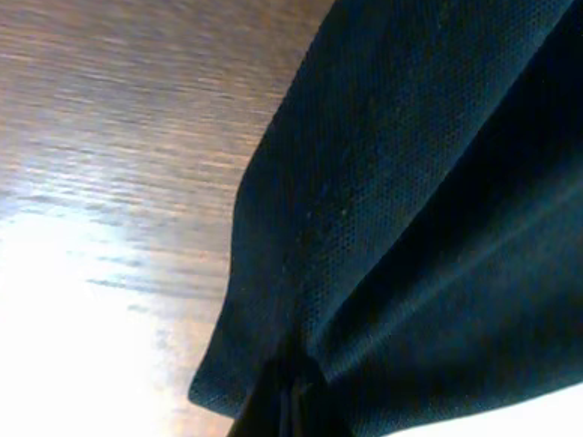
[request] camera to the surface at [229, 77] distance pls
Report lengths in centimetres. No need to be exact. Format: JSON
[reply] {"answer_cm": 14}
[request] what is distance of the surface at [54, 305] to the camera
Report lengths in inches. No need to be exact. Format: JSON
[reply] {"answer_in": 8}
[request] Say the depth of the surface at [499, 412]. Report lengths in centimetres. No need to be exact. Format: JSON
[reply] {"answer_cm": 20}
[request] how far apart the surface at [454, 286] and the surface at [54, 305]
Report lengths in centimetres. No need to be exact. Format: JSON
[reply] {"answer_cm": 15}
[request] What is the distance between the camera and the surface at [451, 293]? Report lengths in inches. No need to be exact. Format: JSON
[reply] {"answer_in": 7}
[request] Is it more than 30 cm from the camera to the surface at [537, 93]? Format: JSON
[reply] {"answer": false}
